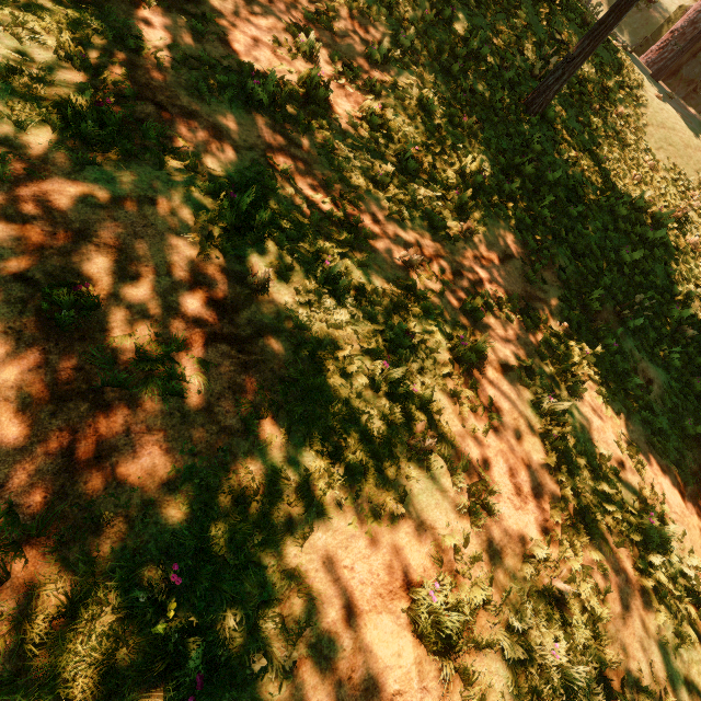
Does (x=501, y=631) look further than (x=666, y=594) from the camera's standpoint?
No

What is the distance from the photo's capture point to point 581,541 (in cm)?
500

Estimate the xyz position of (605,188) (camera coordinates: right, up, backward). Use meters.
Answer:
(7.79, 4.94, -10.73)

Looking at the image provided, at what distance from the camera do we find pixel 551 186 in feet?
32.2

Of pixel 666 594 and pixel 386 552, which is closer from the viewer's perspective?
pixel 386 552

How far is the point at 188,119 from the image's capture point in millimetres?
5520

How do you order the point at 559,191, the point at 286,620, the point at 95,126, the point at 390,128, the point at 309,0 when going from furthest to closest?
the point at 559,191 > the point at 309,0 > the point at 390,128 > the point at 95,126 > the point at 286,620

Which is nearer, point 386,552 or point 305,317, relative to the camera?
point 386,552

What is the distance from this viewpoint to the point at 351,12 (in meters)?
8.89

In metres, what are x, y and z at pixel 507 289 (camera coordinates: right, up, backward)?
(3.37, 1.30, -7.51)

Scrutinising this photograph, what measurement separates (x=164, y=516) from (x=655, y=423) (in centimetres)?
941

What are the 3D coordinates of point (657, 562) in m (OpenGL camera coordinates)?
(4.74, -3.27, -5.41)

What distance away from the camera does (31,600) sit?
2578mm

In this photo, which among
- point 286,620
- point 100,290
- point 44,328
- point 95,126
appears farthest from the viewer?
point 95,126

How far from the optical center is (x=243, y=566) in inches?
126

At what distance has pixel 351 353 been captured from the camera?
4859 millimetres

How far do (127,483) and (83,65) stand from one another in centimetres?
594

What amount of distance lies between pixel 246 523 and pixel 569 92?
16382 millimetres

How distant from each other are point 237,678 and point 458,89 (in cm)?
1230

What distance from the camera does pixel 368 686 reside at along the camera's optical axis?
3.21m

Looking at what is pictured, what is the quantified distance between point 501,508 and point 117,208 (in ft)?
20.2

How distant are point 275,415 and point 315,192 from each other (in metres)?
4.11

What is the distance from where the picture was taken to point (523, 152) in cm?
979
